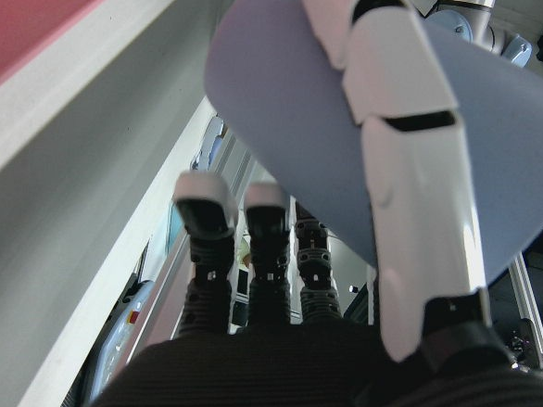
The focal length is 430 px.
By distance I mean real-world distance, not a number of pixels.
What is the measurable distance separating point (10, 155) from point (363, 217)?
1.283 feet

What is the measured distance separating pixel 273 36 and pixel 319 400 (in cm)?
8.4

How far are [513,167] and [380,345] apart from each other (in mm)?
46

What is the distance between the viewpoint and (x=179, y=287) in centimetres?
32.7

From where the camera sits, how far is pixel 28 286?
0.500 m

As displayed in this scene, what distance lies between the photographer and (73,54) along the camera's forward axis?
0.444m

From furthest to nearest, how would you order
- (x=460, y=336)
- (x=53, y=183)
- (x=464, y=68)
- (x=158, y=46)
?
(x=158, y=46) > (x=53, y=183) > (x=464, y=68) > (x=460, y=336)

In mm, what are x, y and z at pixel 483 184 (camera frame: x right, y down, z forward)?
(44, -4, 88)

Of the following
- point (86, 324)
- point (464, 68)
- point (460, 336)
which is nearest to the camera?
point (460, 336)

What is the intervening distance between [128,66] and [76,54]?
0.145 metres

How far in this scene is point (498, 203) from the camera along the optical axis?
87 millimetres

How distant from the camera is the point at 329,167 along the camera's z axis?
106 millimetres

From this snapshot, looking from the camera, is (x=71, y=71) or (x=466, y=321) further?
(x=71, y=71)

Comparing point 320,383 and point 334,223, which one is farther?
point 334,223

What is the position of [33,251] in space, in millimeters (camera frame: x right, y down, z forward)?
(-268, 54, 489)

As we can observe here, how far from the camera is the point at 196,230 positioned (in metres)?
0.146

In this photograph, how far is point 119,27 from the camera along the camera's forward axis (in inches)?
20.71

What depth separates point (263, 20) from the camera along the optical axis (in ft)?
0.362

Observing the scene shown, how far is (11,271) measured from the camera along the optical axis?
1.496 ft

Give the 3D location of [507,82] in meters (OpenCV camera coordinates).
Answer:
(0.053, -0.027, 0.096)

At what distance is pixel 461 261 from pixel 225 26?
0.085 m

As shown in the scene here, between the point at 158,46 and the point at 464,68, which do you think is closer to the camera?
the point at 464,68

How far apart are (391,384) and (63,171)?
505 mm
